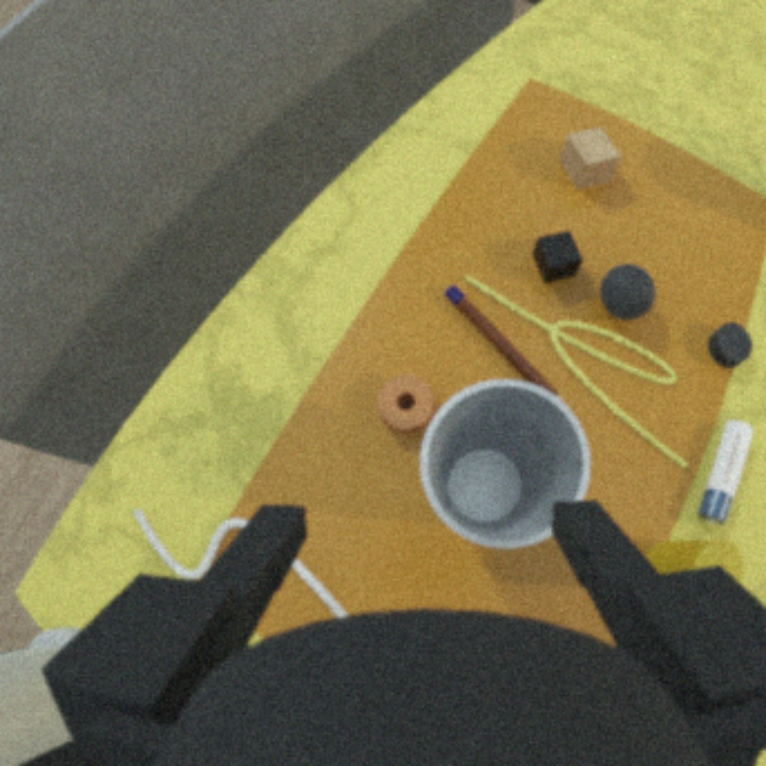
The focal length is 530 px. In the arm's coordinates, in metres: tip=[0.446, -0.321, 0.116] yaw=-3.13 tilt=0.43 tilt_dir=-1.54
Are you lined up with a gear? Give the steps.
Gear: at (400, 394)
Going straight down, the gripper lands at: (434, 527)
Error right in the picture ≈ -0.019 m
Error up in the picture ≈ 0.083 m
Picture right, in the arm's axes = (cos(yaw), sin(yaw)) = (cos(-3.13), sin(-3.13)) = (-1.000, -0.012)
Picture up, in the arm's axes = (-sin(yaw), cos(yaw)) = (0.012, -1.000)
Move = error right × picture right + error up × picture up = -0.019 × (-1.000, -0.012) + 0.083 × (0.012, -1.000) = (0.020, -0.083) m
Goal = tip + move = (0.446, -0.321) + (0.020, -0.083) = (0.466, -0.404) m
Distance to move = √(0.020² + (-0.083)²) = 0.085 m
Lined up (within 0.02 m)? 0.085 ≥ 0.02, so no
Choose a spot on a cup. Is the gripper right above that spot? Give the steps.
Cup: at (503, 463)
Going straight down, the gripper lands at: (434, 527)
Error right in the picture ≈ 0.044 m
Error up in the picture ≈ 0.039 m
Picture right, in the arm's axes = (cos(yaw), sin(yaw)) = (cos(-3.13), sin(-3.13)) = (-1.000, -0.012)
Picture up, in the arm's axes = (-sin(yaw), cos(yaw)) = (0.012, -1.000)
Move = error right × picture right + error up × picture up = 0.044 × (-1.000, -0.012) + 0.039 × (0.012, -1.000) = (-0.044, -0.040) m
Goal = tip + move = (0.446, -0.321) + (-0.044, -0.040) = (0.402, -0.361) m
Distance to move = √((-0.044)² + (-0.040)²) = 0.059 m
Lined up (within 0.02 m)? 0.059 ≥ 0.02, so no
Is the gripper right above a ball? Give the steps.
Ball: at (628, 291)
Going straight down, the gripper lands at: (434, 527)
Error right in the picture ≈ 0.132 m
Error up in the picture ≈ 0.143 m
Picture right, in the arm's axes = (cos(yaw), sin(yaw)) = (cos(-3.13), sin(-3.13)) = (-1.000, -0.012)
Picture up, in the arm's axes = (-sin(yaw), cos(yaw)) = (0.012, -1.000)
Move = error right × picture right + error up × picture up = 0.132 × (-1.000, -0.012) + 0.143 × (0.012, -1.000) = (-0.130, -0.145) m
Goal = tip + move = (0.446, -0.321) + (-0.130, -0.145) = (0.316, -0.466) m
Distance to move = √((-0.130)² + (-0.145)²) = 0.195 m
Lined up (within 0.02 m)? 0.195 ≥ 0.02, so no
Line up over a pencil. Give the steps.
Pencil: at (499, 340)
Going straight down, the gripper lands at: (434, 527)
Error right in the picture ≈ 0.045 m
Error up in the picture ≈ 0.120 m
Picture right, in the arm's axes = (cos(yaw), sin(yaw)) = (cos(-3.13), sin(-3.13)) = (-1.000, -0.012)
Picture up, in the arm's axes = (-sin(yaw), cos(yaw)) = (0.012, -1.000)
Move = error right × picture right + error up × picture up = 0.045 × (-1.000, -0.012) + 0.120 × (0.012, -1.000) = (-0.044, -0.121) m
Goal = tip + move = (0.446, -0.321) + (-0.044, -0.121) = (0.402, -0.442) m
Distance to move = √((-0.044)² + (-0.121)²) = 0.129 m
Lined up before the move (within 0.02 m)? 0.129 ≥ 0.02, so no
